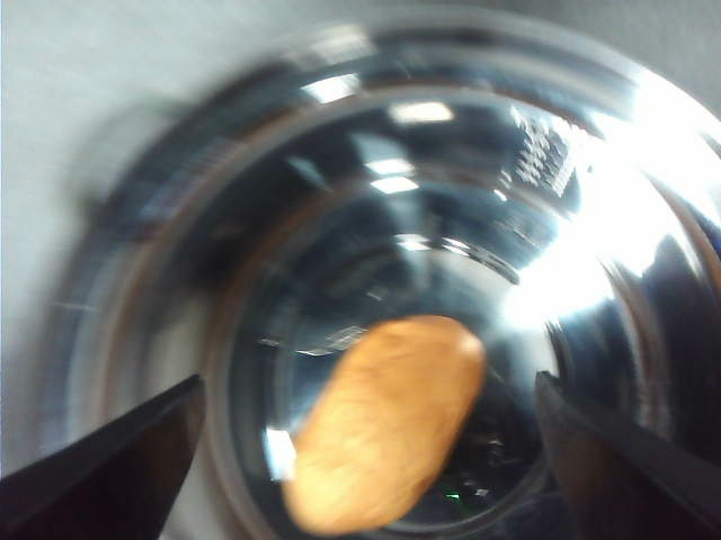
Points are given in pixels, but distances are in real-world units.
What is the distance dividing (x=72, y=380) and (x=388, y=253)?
0.452 ft

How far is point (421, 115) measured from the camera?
0.648 ft

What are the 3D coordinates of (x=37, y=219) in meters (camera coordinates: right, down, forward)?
(-0.220, -0.032, 0.340)

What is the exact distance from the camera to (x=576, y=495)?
10.6 centimetres

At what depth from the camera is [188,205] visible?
197 mm

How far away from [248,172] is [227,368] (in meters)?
0.095

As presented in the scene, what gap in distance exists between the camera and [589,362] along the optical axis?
215mm

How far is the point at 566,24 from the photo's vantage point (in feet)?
0.992

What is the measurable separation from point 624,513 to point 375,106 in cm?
15.7

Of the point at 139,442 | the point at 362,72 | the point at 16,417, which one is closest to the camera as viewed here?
the point at 139,442

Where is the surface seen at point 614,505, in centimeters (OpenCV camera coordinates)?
(4.4, 4.3, 9.3)

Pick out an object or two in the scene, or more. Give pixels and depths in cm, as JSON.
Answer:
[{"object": "potato", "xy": [383, 422], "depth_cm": 16.9}]

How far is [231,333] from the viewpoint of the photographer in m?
0.244

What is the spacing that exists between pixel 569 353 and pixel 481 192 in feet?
0.261

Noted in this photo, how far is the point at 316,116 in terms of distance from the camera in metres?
0.201

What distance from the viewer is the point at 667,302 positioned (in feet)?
0.563

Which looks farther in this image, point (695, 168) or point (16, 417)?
point (16, 417)

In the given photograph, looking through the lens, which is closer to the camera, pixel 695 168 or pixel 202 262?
pixel 695 168
